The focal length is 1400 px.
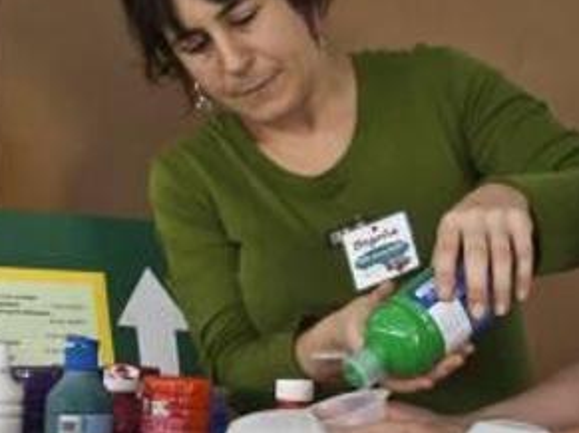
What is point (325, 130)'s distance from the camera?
62.6 inches

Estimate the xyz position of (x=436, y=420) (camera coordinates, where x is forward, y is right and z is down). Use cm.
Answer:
(109, 12, 16)

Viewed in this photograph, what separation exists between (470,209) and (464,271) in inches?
2.4

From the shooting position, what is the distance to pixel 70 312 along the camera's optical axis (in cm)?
164

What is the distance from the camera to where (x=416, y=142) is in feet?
5.21

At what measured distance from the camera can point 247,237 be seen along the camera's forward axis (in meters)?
1.54

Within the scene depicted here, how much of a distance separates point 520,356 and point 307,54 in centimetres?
44

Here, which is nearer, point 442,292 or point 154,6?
point 442,292

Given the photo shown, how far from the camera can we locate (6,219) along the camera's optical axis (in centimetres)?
164

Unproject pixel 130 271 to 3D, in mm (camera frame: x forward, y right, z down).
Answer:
(1717, -193, 67)

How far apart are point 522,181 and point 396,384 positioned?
26cm

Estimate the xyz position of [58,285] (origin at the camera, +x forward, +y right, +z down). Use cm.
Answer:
(165, -27, 8)

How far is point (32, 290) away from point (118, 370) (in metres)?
0.34

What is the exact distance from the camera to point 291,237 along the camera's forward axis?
154cm

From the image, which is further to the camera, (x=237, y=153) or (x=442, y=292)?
(x=237, y=153)

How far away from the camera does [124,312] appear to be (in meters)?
1.69

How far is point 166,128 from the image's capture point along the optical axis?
6.62 feet

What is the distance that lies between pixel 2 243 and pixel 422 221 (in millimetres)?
480

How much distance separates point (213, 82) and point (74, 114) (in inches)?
18.5

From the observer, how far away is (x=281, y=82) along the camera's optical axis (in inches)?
58.8

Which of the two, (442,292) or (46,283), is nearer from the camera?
(442,292)
